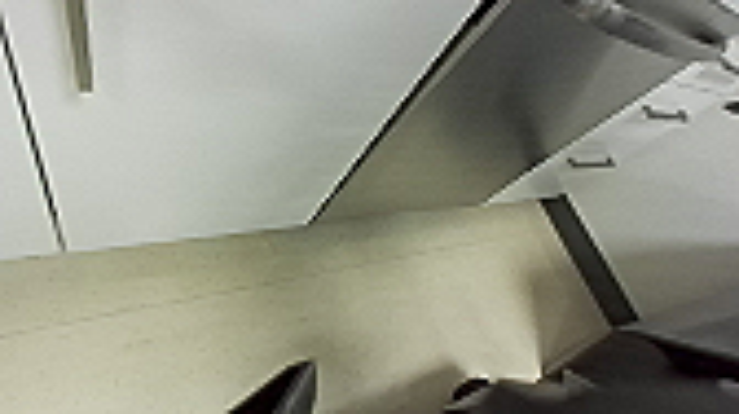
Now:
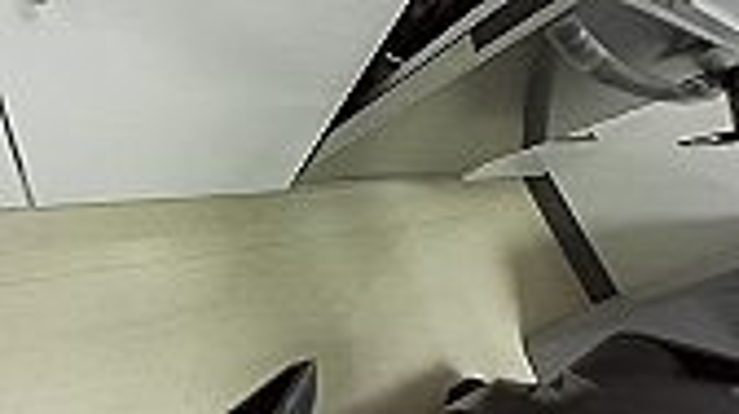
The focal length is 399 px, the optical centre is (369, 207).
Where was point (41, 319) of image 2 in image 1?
[72, 362]
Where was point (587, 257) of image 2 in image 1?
[604, 279]
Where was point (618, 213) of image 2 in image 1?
[636, 237]
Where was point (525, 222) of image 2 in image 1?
[542, 245]
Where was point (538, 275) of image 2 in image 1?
[556, 299]
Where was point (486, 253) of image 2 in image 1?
[503, 278]
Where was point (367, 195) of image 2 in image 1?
[384, 224]
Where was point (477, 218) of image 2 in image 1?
[493, 242]
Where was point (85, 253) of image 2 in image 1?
[113, 294]
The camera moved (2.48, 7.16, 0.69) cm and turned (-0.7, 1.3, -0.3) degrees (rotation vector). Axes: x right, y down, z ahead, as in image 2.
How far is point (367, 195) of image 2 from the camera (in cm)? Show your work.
In image 1: (384, 224)
Lens distortion: small
Without the rotation = (384, 224) rotated by (0.7, -1.3, 0.3) degrees = (375, 219)
Disparity in y = 219 - 195 = 24 px
Pixels from centre = 219 - 207 = 12 px
Depth = (focal length · move down - pixels from centre · move ahead) / disparity = (399 · 7.16 - 12 · 0.69) / 24 = (2856.84 - 8.28) / 24 = 2848.56 / 24 = 118.7 cm
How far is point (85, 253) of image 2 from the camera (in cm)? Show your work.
In image 1: (113, 294)
Lens distortion: small
Without the rotation = (113, 294) rotated by (0.7, -1.3, 0.3) degrees = (100, 289)
Disparity in y = 289 - 253 = 36 px
Pixels from centre = 289 - 207 = 82 px
Depth = (focal length · move down - pixels from centre · move ahead) / disparity = (399 · 7.16 - 82 · 0.69) / 36 = (2856.84 - 56.58) / 36 = 2800.26 / 36 = 77.8 cm
